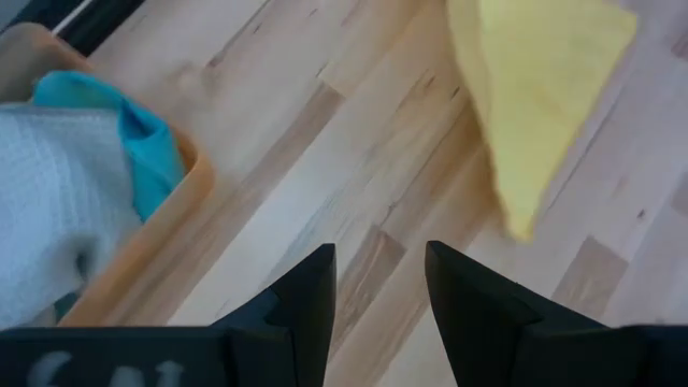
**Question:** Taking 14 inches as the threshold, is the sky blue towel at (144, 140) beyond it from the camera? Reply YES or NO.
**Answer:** NO

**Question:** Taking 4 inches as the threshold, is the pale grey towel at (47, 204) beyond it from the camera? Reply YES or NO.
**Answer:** YES

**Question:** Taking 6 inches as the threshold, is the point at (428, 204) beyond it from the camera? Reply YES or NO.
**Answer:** YES

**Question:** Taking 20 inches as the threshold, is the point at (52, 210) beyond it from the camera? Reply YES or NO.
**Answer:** NO

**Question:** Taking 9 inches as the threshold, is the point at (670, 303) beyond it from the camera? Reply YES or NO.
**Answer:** YES

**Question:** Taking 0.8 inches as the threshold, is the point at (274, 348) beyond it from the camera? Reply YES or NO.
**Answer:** YES

